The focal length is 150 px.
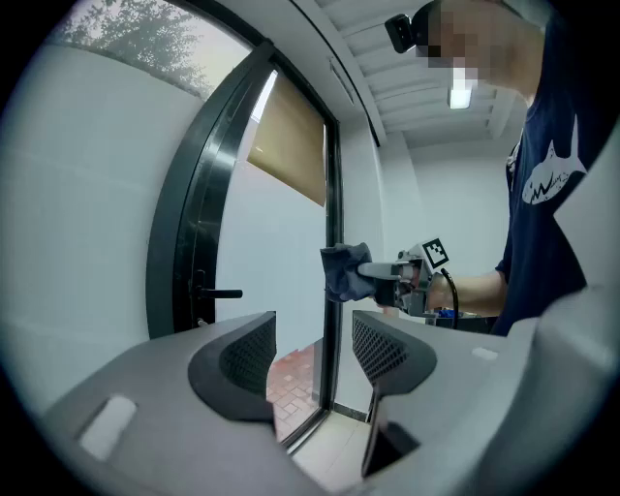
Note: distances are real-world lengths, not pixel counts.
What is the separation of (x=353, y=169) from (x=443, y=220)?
3.873 feet

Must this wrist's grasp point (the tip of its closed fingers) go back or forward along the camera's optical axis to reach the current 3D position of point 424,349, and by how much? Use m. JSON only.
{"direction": "back", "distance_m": 0.070}

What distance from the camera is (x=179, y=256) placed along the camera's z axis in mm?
279

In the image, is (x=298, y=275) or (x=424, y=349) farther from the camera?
(x=298, y=275)

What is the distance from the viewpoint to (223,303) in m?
0.402

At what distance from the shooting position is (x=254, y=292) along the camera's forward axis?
1.668 ft

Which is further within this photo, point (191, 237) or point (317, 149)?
point (317, 149)

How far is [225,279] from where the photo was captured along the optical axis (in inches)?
16.51

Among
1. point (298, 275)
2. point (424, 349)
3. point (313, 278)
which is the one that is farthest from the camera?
point (313, 278)

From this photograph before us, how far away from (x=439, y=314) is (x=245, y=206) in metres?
0.642

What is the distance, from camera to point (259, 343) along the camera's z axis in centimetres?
6.8

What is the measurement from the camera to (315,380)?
877 mm

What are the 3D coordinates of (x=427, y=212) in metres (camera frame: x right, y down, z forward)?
(1.294, -0.374, 1.369)

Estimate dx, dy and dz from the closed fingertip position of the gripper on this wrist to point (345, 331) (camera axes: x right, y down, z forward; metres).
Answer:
(0.232, 0.568, 0.845)

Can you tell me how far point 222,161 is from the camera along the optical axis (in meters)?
0.397

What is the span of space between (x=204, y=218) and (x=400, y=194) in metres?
1.722

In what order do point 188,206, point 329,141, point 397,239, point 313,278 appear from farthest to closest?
point 397,239 > point 329,141 > point 313,278 > point 188,206

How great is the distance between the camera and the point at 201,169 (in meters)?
0.321

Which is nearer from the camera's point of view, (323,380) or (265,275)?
(265,275)

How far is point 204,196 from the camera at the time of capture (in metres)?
0.357

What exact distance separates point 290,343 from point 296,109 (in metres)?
1.343

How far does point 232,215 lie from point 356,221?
837 millimetres

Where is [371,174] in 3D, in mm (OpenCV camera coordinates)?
(466, -559, 1036)

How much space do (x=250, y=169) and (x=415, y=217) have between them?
1.546m

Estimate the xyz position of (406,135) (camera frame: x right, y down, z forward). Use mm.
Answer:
(1269, -1495, 1484)

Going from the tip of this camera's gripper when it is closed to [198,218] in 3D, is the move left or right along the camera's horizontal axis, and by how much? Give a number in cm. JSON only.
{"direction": "left", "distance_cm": 30.5}

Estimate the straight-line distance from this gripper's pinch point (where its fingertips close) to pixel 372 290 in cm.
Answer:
19.1
